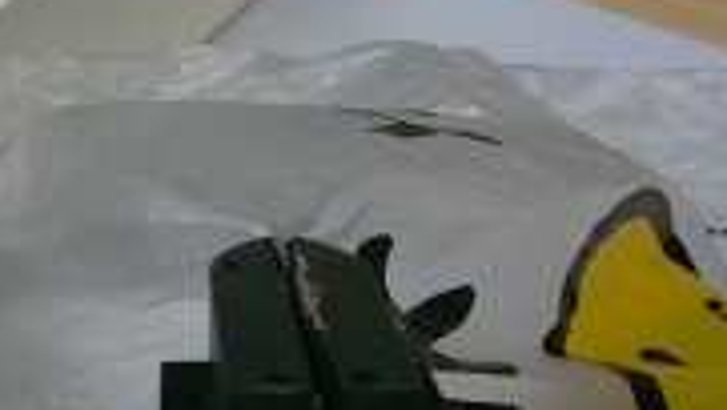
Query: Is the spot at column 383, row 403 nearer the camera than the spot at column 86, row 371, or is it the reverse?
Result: The spot at column 383, row 403
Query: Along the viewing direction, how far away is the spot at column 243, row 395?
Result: 3.1 inches
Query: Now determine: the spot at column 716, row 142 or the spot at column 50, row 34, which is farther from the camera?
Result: The spot at column 716, row 142
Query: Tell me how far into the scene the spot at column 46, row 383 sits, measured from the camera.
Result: 10.4 inches
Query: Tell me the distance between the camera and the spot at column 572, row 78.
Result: 13.0 inches
